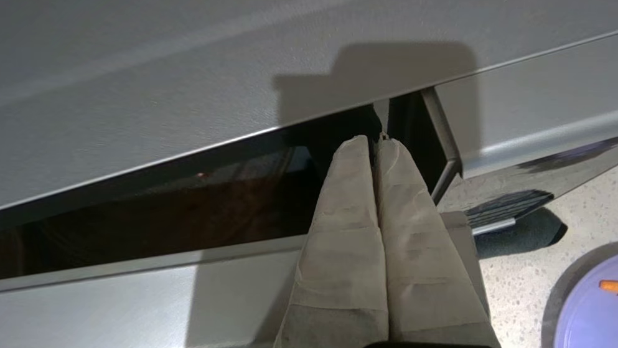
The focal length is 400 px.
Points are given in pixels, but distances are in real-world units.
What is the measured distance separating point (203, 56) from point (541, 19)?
4.01 inches

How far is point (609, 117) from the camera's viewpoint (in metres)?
0.10

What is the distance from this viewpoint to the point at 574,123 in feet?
0.33

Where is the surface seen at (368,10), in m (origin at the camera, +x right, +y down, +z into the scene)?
(0.018, -0.050, 0.123)

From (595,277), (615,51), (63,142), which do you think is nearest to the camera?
(615,51)

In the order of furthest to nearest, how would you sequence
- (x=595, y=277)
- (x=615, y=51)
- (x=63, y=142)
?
(x=595, y=277)
(x=63, y=142)
(x=615, y=51)

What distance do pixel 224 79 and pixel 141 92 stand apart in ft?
0.09

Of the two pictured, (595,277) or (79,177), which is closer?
(79,177)

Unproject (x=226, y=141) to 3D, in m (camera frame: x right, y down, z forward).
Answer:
(-0.024, -0.010, 0.121)

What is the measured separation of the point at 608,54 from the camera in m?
0.10

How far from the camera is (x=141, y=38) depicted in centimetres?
14.0

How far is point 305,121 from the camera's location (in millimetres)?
118

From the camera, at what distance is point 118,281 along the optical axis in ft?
0.40

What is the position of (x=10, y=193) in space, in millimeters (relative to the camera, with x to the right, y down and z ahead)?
(-95, 6, 133)

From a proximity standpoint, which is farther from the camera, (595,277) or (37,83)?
(595,277)

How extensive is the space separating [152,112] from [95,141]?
0.02 metres

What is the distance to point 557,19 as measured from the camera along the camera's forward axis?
0.11 metres

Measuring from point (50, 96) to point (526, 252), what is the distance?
1.201ft

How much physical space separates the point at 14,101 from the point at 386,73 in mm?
128

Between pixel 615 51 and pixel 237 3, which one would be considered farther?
pixel 237 3

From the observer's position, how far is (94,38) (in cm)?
14.5

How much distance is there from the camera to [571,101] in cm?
10.2
